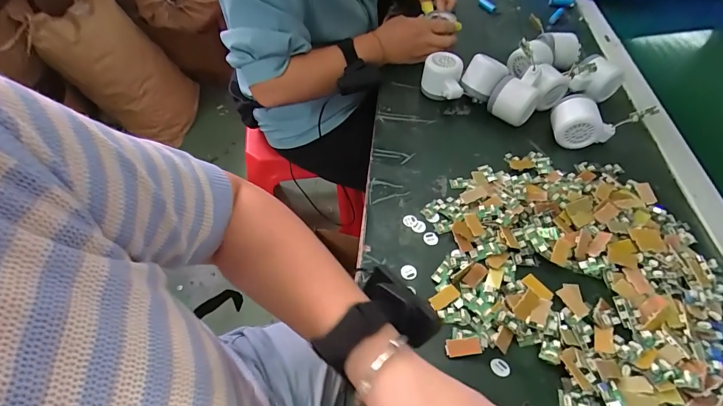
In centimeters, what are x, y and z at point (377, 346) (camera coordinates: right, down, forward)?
(1.1, 9.8, 25.2)

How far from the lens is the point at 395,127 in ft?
1.867

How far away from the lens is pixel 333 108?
0.765m

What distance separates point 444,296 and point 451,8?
72.8cm

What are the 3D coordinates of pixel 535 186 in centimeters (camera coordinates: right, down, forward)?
(22.2, -2.2, 47.4)

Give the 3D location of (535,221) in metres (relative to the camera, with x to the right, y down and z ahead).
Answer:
(0.203, 0.022, 0.435)

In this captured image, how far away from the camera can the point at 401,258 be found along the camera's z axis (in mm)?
412

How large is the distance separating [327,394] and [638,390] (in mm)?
319

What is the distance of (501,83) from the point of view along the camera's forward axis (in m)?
0.564

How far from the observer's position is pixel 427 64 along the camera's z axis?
0.614 metres

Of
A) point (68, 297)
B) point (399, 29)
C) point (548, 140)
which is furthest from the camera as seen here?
point (399, 29)

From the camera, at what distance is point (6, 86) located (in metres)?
0.194

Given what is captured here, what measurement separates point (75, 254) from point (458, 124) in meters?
0.523

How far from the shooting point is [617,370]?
13.28 inches

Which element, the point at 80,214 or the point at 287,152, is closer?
the point at 80,214

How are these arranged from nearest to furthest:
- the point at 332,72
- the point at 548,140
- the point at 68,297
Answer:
the point at 68,297
the point at 548,140
the point at 332,72

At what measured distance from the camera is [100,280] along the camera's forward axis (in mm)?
196

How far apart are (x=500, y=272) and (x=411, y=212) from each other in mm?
121

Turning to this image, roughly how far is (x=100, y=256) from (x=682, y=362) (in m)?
0.471

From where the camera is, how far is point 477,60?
58.1 cm

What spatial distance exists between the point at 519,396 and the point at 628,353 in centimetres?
11.8

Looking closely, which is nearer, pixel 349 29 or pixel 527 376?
pixel 527 376

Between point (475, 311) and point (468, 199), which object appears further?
point (468, 199)
